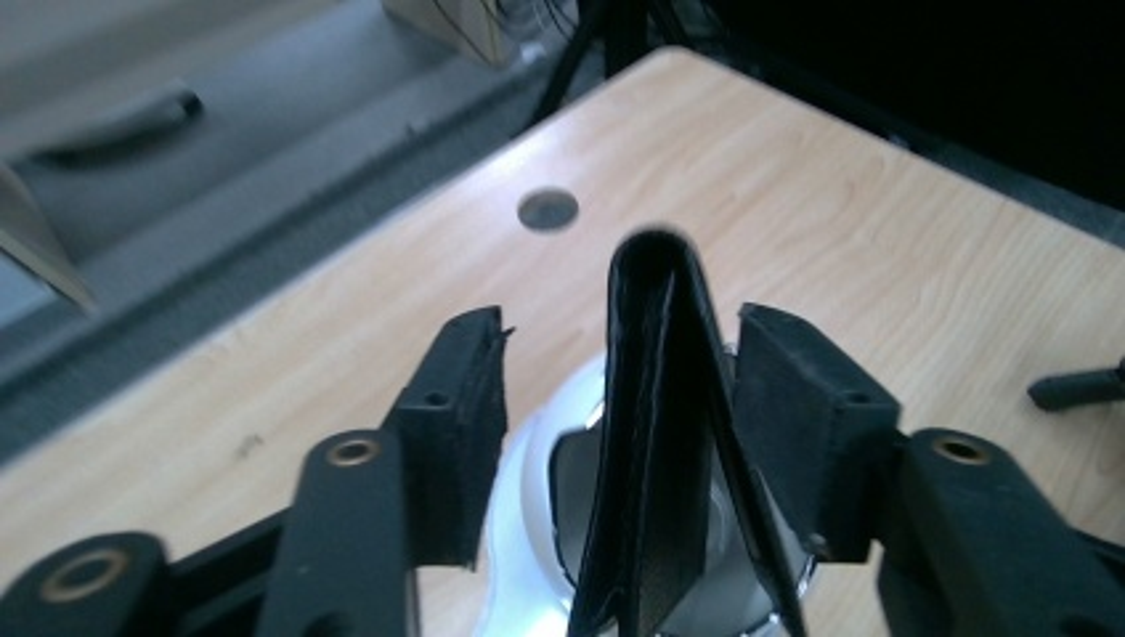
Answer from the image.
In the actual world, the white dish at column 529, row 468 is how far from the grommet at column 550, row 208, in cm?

~26.4 centimetres

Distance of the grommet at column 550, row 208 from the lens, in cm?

The camera is 45.7 centimetres from the grommet at column 550, row 208.

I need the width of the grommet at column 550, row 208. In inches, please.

About 1.8 inches across.

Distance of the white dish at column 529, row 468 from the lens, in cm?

That's 23.9 centimetres.

